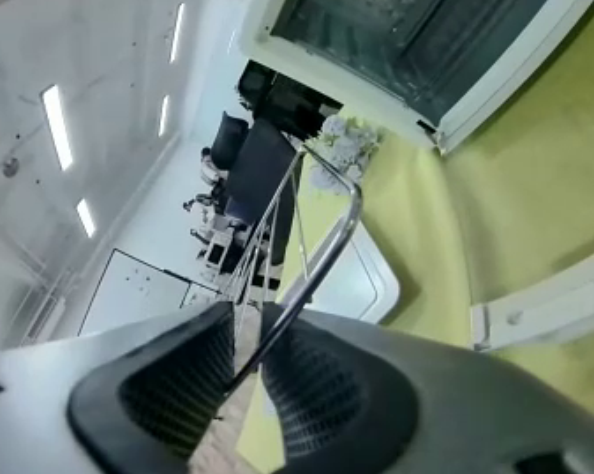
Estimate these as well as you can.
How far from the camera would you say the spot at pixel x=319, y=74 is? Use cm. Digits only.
24
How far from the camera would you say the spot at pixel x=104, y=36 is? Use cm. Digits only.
254
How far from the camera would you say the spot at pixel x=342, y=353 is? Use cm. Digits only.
8
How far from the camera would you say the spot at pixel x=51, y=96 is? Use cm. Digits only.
164
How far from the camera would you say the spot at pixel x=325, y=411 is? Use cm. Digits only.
8
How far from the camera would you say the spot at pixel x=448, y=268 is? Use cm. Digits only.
26
